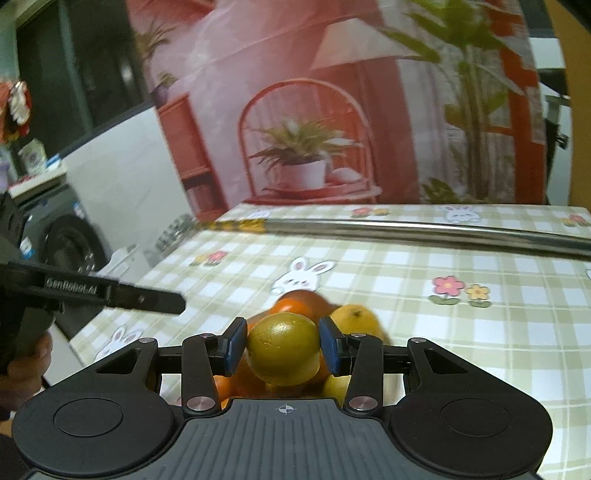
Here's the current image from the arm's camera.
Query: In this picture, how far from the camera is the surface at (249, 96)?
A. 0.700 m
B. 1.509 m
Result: A. 0.700 m
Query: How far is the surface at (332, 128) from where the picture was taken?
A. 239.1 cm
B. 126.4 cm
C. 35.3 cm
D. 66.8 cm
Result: D. 66.8 cm
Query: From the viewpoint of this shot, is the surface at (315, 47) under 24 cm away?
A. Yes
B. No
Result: B. No
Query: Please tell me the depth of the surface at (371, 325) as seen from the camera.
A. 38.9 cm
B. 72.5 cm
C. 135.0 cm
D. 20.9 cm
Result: D. 20.9 cm
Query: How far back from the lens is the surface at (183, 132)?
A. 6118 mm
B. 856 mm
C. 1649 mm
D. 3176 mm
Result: B. 856 mm
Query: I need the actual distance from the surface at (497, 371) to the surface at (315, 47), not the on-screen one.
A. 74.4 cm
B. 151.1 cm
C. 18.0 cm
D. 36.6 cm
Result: A. 74.4 cm
